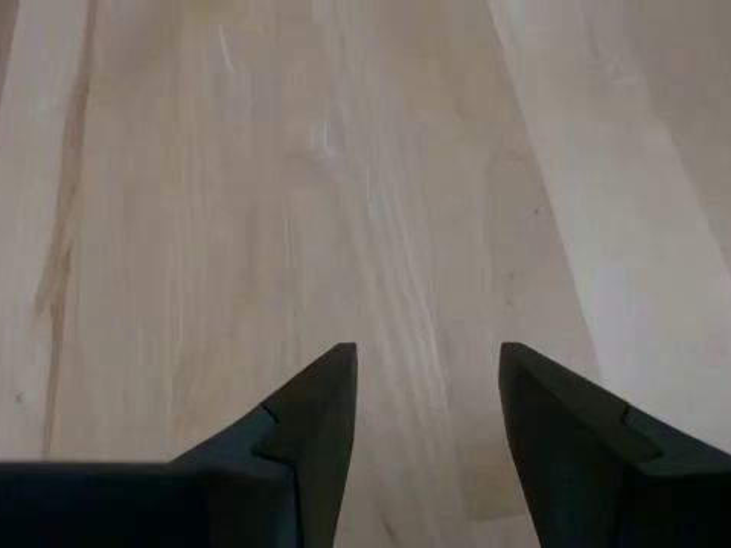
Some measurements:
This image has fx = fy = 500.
Q1. I need to know if pixel <466, 417> is closer than 30 cm to the camera.
A1. yes

Q2. Which of the two, pixel <209, 209> or pixel <443, 498>, is further from the camera? Answer in a sentence.
A2. Given pixel <209, 209> and pixel <443, 498>, the farther one from the lens is pixel <209, 209>.

Q3. What's nearer the camera in this picture, pixel <587, 194> or pixel <154, 194>? Answer in a sentence.
A3. Between pixel <587, 194> and pixel <154, 194>, the one closer to the camera is pixel <587, 194>.

Q4. So how far away from us is pixel <407, 419> in this picture? Answer in a sentence.
A4. Pixel <407, 419> has a depth from the camera of 15.5 cm.

Q5. Give me the range from the camera to pixel <716, 248>. Answer in a sentence.
A5. From where the picture was taken, pixel <716, 248> is about 15.5 cm away.

